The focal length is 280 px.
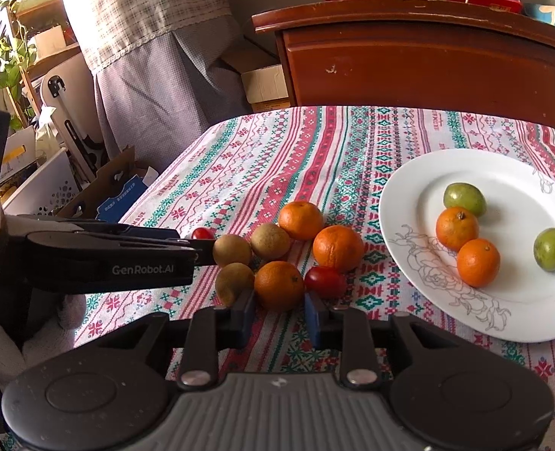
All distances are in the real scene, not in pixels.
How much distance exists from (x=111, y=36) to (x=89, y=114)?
0.285 m

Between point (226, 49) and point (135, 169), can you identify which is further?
point (135, 169)

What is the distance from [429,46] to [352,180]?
0.215 metres

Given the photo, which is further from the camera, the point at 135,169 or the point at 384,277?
the point at 135,169

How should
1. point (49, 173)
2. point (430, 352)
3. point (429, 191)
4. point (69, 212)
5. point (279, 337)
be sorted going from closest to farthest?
1. point (430, 352)
2. point (279, 337)
3. point (429, 191)
4. point (69, 212)
5. point (49, 173)

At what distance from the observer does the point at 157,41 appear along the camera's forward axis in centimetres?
42.6

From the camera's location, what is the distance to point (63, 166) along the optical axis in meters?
0.529

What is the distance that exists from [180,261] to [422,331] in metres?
0.112

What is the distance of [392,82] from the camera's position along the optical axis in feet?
1.035

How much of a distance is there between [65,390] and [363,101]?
0.408m

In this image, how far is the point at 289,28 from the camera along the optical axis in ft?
1.034

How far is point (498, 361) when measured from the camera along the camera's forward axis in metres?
0.050

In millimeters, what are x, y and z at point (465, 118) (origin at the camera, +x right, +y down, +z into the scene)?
(243, -140, 287)

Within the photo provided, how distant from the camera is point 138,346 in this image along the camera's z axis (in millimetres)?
66

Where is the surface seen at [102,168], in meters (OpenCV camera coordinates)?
(-0.353, -0.116, 0.484)

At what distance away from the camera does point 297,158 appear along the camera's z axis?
30.8cm

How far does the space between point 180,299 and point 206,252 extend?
4.2 cm

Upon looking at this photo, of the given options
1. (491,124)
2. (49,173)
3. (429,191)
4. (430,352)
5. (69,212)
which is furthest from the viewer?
(49,173)

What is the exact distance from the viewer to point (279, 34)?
33.1 centimetres

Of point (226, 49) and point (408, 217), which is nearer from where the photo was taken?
point (408, 217)

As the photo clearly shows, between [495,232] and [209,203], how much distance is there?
259mm

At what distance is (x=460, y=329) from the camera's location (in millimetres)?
126

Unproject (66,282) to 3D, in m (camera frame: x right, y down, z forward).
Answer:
(-0.085, 0.023, 0.089)
